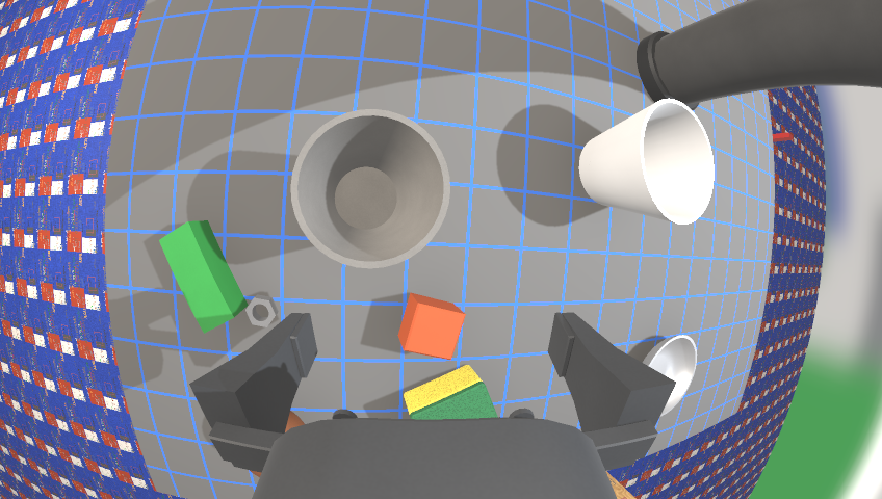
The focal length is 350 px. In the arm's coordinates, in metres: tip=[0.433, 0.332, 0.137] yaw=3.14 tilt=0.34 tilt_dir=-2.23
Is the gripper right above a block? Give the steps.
Block: pixel (431, 326)
Spot straight below the gripper: (393, 275)
Gap right in the picture ≈ 0.019 m
Gap up in the picture ≈ -0.029 m
Picture right, in the arm's axes = (cos(yaw), sin(yaw)) = (cos(3.14), sin(3.14)) = (-1.000, 0.002)
Picture up, in the arm's axes = (-sin(yaw), cos(yaw)) = (-0.002, -1.000)
Move = gap right * picture right + gap up * picture up = 0.019 * (-1.000, 0.002) + (-0.029) * (-0.002, -1.000) = (-0.019, 0.029) m
Goal = tip + move = (0.433, 0.332) + (-0.019, 0.029) = (0.414, 0.361) m
Length of the move = sqrt((-0.019)^2 + 0.029^2) = 0.035 m
Lined up (within 0.02 m)? 0.035 >= 0.02, so no
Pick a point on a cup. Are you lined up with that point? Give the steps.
Cup: pixel (370, 188)
Spot straight below the gripper: (393, 275)
Gap right in the picture ≈ -0.015 m
Gap up in the picture ≈ 0.059 m
Picture right, in the arm's axes = (cos(yaw), sin(yaw)) = (cos(3.14), sin(3.14)) = (-1.000, 0.002)
Picture up, in the arm's axes = (-sin(yaw), cos(yaw)) = (-0.002, -1.000)
Move = gap right * picture right + gap up * picture up = -0.015 * (-1.000, 0.002) + 0.059 * (-0.002, -1.000) = (0.015, -0.059) m
Goal = tip + move = (0.433, 0.332) + (0.015, -0.059) = (0.448, 0.273) m
Length of the move = sqrt(0.015^2 + (-0.059)^2) = 0.061 m
Lined up (within 0.02 m)? 0.061 >= 0.02, so no
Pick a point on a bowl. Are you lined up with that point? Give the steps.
Bowl: pixel (674, 365)
Spot straight below the gripper: (393, 275)
Gap right in the picture ≈ 0.299 m
Gap up in the picture ≈ -0.119 m
Picture right, in the arm's axes = (cos(yaw), sin(yaw)) = (cos(3.14), sin(3.14)) = (-1.000, 0.002)
Picture up, in the arm's axes = (-sin(yaw), cos(yaw)) = (-0.002, -1.000)
Move = gap right * picture right + gap up * picture up = 0.299 * (-1.000, 0.002) + (-0.119) * (-0.002, -1.000) = (-0.299, 0.120) m
Goal = tip + move = (0.433, 0.332) + (-0.299, 0.120) = (0.134, 0.452) m
Length of the move = sqrt((-0.299)^2 + 0.120^2) = 0.322 m
Lined up (within 0.02 m)? 0.322 >= 0.02, so no
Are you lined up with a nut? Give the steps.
Nut: pixel (256, 316)
Spot straight below the gripper: (393, 275)
Gap right in the picture ≈ -0.099 m
Gap up in the picture ≈ -0.026 m
Picture right, in the arm's axes = (cos(yaw), sin(yaw)) = (cos(3.14), sin(3.14)) = (-1.000, 0.002)
Picture up, in the arm's axes = (-sin(yaw), cos(yaw)) = (-0.002, -1.000)
Move = gap right * picture right + gap up * picture up = -0.099 * (-1.000, 0.002) + (-0.026) * (-0.002, -1.000) = (0.099, 0.026) m
Goal = tip + move = (0.433, 0.332) + (0.099, 0.026) = (0.532, 0.358) m
Length of the move = sqrt(0.099^2 + 0.026^2) = 0.102 m
Lined up (within 0.02 m)? 0.102 >= 0.02, so no
